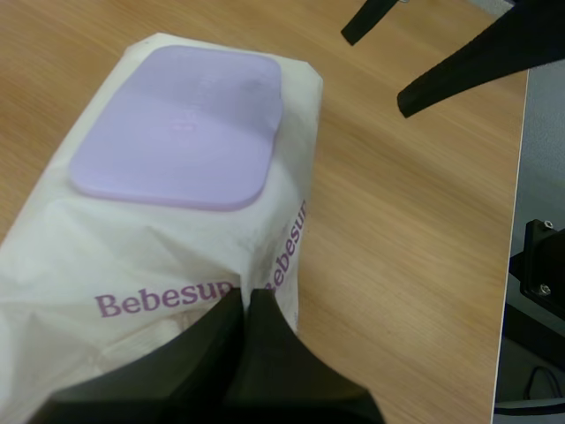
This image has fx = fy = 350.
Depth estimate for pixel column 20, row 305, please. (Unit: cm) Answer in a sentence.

It's roughly 11.6 cm from the lens.

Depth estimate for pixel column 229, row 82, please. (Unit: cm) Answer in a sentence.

It's roughly 16.9 cm from the lens.

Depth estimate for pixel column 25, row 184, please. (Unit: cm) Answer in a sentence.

It's roughly 19.6 cm from the lens.

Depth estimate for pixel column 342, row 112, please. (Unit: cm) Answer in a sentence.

It's roughly 30.9 cm from the lens.

